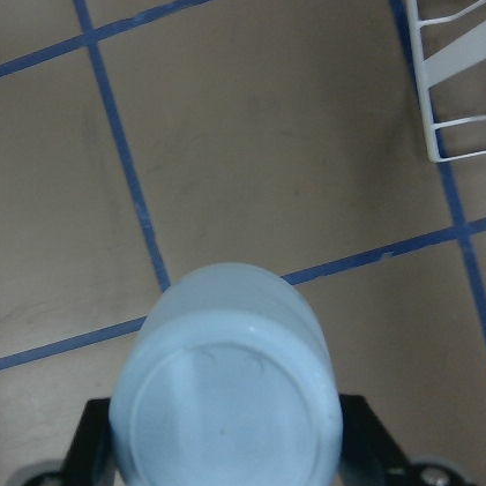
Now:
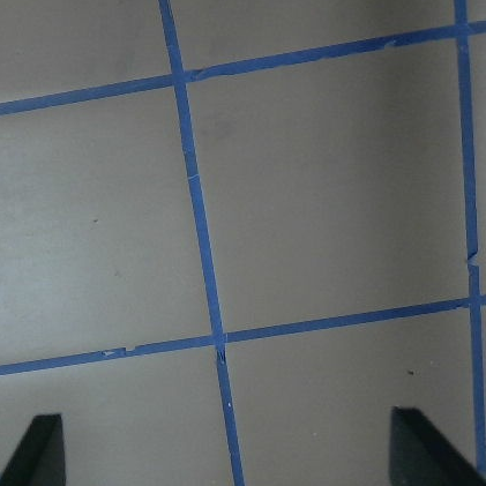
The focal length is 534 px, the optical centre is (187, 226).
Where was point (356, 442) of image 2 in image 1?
out of view
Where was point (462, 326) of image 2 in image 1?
out of view
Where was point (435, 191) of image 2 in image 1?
[468, 398]
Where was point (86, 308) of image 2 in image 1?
out of view
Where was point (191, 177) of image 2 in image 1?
hidden
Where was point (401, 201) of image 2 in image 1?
[431, 413]
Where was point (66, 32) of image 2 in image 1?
[60, 283]
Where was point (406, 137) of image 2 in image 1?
[424, 346]
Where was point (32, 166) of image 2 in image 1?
[41, 415]
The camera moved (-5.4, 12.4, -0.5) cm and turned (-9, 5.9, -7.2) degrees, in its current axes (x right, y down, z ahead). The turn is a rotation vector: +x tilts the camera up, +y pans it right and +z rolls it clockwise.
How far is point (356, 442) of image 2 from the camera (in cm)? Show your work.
Same point in image 1: out of view, so can't triangulate
Depth by eye ≈ 52.7 cm
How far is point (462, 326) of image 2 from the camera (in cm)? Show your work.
Same point in image 1: out of view, so can't triangulate
Depth by eye ≈ 49.9 cm
